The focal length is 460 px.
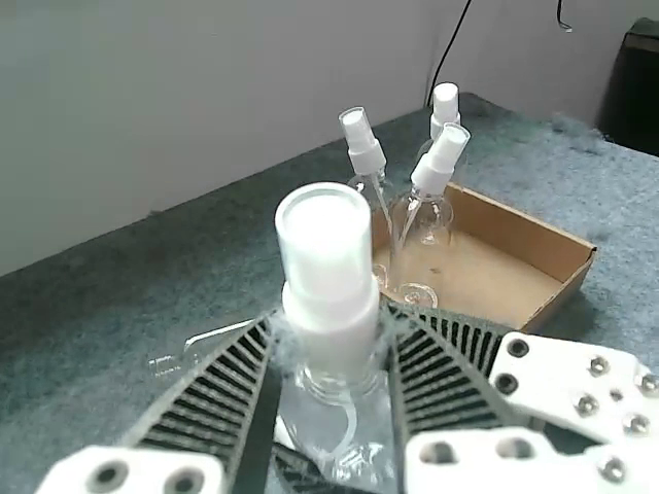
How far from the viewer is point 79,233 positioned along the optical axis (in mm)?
527

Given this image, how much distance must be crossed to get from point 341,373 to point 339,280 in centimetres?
3.1

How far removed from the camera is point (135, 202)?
1.818ft

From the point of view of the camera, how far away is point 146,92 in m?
0.506

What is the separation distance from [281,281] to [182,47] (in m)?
0.282

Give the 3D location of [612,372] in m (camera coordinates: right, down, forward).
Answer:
(0.072, 0.033, 0.119)

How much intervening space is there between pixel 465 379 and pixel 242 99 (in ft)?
1.779

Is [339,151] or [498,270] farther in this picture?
[339,151]

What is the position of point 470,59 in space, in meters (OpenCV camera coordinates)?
(0.235, -0.309, 0.782)

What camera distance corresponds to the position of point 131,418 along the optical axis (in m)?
0.321

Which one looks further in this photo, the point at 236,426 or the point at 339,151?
the point at 339,151

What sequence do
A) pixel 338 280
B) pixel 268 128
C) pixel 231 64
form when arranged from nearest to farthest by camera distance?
pixel 338 280
pixel 231 64
pixel 268 128

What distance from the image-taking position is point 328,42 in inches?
24.33

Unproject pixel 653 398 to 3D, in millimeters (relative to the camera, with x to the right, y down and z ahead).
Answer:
(77, 37, 111)

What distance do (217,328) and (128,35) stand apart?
311mm

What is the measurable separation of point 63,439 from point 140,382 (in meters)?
0.059

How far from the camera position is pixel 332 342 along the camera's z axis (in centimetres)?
11.5

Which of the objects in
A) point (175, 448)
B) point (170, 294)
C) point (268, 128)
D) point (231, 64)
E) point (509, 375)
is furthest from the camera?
point (268, 128)

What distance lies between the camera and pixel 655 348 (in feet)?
1.161

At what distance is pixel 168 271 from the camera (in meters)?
0.462

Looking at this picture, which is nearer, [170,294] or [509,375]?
[509,375]

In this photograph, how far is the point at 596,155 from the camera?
0.651 metres

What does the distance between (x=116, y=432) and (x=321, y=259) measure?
0.921 ft
